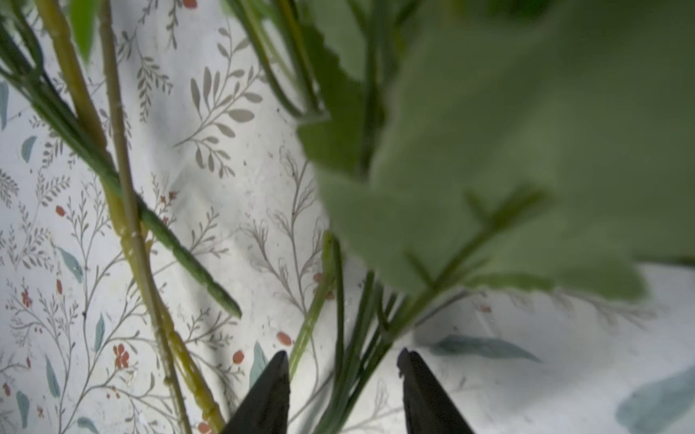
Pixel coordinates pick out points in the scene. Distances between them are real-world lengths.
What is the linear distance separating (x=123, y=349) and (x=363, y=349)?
15.9 cm

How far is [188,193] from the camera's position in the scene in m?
0.135

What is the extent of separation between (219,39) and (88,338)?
19.8 cm

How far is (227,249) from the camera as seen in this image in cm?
13.1

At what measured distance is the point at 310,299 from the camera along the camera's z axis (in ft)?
0.387

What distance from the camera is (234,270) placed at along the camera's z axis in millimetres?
131

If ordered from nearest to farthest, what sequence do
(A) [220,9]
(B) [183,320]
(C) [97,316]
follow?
1. (A) [220,9]
2. (B) [183,320]
3. (C) [97,316]

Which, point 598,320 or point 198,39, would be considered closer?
point 598,320

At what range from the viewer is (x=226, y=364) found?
140 millimetres

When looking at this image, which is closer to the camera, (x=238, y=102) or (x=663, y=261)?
(x=663, y=261)

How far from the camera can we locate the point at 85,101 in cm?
10.7

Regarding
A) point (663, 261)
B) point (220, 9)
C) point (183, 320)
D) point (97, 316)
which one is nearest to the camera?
point (663, 261)

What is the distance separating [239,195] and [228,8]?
0.075 meters

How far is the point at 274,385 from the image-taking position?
76mm

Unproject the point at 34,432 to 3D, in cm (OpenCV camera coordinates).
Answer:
(-25.5, 16.5, 22.2)

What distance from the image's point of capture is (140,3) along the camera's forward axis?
0.433 feet

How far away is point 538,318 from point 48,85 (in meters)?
0.193

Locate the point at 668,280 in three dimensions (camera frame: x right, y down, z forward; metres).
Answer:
(0.090, 0.017, 0.076)

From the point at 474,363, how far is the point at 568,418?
0.031m

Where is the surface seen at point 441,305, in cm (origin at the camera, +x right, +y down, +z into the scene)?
(3.4, 3.0, 9.9)

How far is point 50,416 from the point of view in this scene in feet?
0.689

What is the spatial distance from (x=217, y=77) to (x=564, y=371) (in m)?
0.169

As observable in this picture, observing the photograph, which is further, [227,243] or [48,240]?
[48,240]
